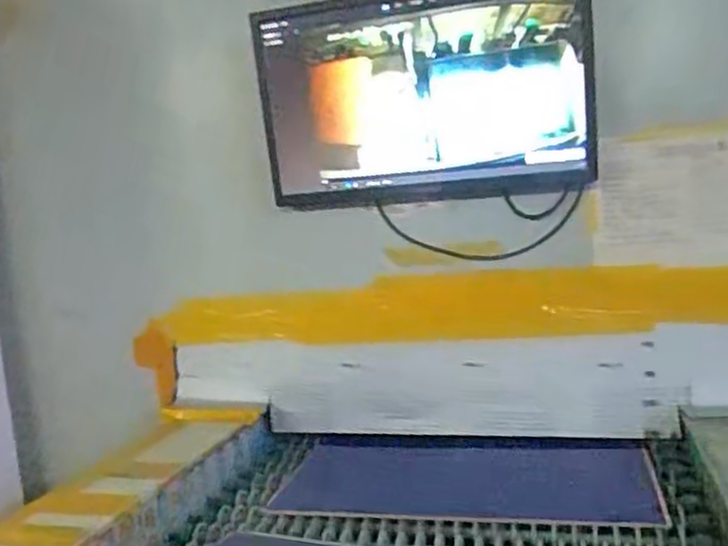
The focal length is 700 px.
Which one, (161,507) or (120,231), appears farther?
(120,231)

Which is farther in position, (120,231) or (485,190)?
(120,231)

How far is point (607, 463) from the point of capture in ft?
3.557

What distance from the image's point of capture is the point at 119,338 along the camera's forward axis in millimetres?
1667

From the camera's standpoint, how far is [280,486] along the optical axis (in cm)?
113.2

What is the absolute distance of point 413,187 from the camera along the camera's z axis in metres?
1.126

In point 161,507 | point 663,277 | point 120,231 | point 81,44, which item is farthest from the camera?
point 120,231

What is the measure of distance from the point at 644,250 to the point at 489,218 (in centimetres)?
24.3

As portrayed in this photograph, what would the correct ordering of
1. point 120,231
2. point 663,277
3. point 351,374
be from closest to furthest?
point 663,277 < point 351,374 < point 120,231

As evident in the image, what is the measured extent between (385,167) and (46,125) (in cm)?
84.4

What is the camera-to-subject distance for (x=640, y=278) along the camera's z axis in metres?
1.077

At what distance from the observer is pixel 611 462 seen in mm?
1083

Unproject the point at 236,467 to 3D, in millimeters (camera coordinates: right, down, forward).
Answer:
(-208, 319, 1142)

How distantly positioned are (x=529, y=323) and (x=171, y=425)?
2.072 ft

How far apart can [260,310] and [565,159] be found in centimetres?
56.6

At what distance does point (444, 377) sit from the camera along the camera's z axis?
3.828 ft

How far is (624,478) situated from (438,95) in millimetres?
652

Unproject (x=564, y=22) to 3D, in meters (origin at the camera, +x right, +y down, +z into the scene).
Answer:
(0.289, -0.361, 1.016)

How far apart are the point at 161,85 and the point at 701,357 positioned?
110.3 centimetres

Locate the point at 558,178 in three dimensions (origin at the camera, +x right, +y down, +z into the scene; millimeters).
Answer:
(293, -142, 1060)

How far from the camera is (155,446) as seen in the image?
3.651 feet

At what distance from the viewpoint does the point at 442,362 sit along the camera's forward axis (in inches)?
45.97

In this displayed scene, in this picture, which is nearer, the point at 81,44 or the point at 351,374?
the point at 351,374
